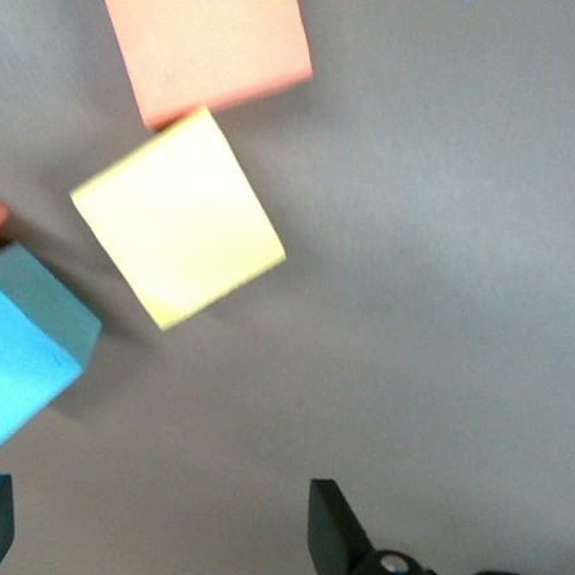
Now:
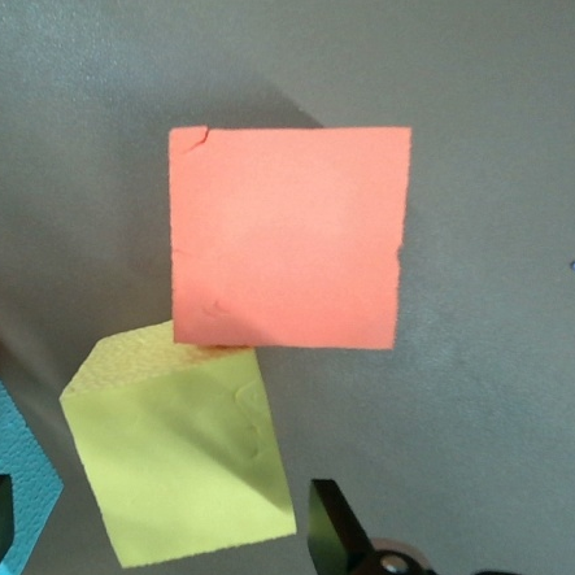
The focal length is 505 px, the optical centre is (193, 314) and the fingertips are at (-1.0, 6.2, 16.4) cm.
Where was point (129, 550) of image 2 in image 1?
[161, 305]
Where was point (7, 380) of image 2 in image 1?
[27, 245]
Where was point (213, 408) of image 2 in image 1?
[192, 166]
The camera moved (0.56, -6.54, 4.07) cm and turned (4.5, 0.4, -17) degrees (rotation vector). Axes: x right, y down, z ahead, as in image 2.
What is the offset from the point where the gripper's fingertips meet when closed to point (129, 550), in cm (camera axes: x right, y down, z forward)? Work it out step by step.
Same point in image 1: (161, 305)
Lens distortion: small
Corrected for the turn = (161, 305) rotated by (-4.5, -0.4, 17) degrees = (156, 335)
Parallax in y = 335 - 550 = -215 px
Pixels from centre = 335 - 314 = 21 px
Depth = (focal length * move down - pixels from centre * move ahead) / parallax = (505 * (-6.54) - 21 * 4.07) / (-215) = (-3302.7 - 85.47) / (-215) = -3388.17 / (-215) = 15.8 cm
Right of the camera = (x - centre x) * depth / focal length = (129 - 193) * 15.8 / 505 = -2.0 cm
Down from the camera = (y - centre y) * depth / focal length = (550 - 314) * 15.8 / 505 = 7.4 cm
Offset = (right, down, depth) - fingertips = (-2.0, 7.4, 15.8) - (-1.0, 6.2, 16.4) = (-1.0, 1.2, -0.6) cm
Between the fingers? maybe
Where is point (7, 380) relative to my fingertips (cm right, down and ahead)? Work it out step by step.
Same point in image 1: (27, 245)
Lens distortion: small
Corrected for the turn = (27, 245) rotated by (-4.5, -0.4, 17) degrees = (46, 239)
Parallax in y = 239 - 380 = -141 px
Pixels from centre = 239 - 314 = -75 px
Depth = (focal length * move down - pixels from centre * move ahead) / parallax = (505 * (-6.54) - (-75) * 4.07) / (-141) = (-3302.7 - (-305.25)) / (-141) = -2997.45 / (-141) = 21.3 cm
Right of the camera = (x - centre x) * depth / focal length = (7 - 193) * 21.3 / 505 = -7.8 cm
Down from the camera = (y - centre y) * depth / focal length = (380 - 314) * 21.3 / 505 = 2.8 cm
Offset = (right, down, depth) - fingertips = (-7.8, 2.8, 21.3) - (-1.0, 6.2, 16.4) = (-6.8, -3.4, 4.9) cm
Between the fingers? no
